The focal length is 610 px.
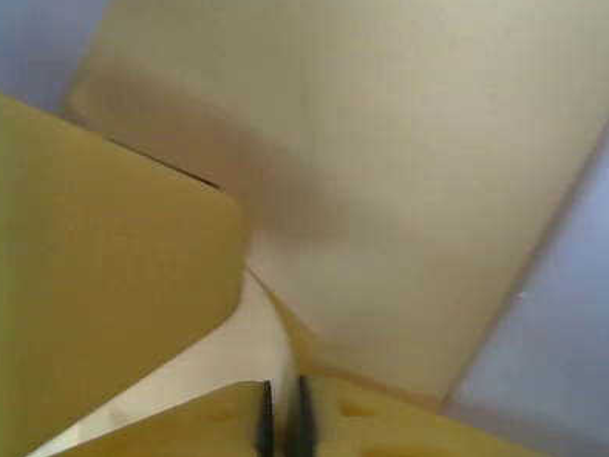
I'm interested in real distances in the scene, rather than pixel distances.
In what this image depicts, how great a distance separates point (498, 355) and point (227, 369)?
0.044 meters

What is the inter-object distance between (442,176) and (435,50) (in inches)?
0.77

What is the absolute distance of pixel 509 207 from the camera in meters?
0.087

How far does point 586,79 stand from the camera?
0.274 feet

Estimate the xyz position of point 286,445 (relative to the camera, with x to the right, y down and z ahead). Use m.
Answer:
(-0.003, 0.032, 0.092)

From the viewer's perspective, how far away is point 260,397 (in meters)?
0.086

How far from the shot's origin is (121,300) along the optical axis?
0.202 ft

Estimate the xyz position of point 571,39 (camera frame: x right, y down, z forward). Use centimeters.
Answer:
(3.7, -2.6, 8.5)

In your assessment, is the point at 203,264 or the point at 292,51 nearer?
the point at 203,264

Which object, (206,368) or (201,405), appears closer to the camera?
(201,405)

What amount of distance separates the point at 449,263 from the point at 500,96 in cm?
2.5

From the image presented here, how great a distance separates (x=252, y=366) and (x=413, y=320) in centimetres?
2.8

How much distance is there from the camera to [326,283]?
0.098 meters

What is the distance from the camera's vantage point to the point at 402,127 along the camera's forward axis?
9.4cm

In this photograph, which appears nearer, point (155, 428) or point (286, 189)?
point (155, 428)

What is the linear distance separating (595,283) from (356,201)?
0.116 feet

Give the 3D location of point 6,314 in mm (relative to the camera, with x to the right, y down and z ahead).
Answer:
(-25, 7, 51)

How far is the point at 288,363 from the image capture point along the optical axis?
99 millimetres

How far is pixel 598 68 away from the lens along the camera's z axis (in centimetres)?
8.3

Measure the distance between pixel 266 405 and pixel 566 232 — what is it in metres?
0.047

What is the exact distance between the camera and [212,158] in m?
0.109
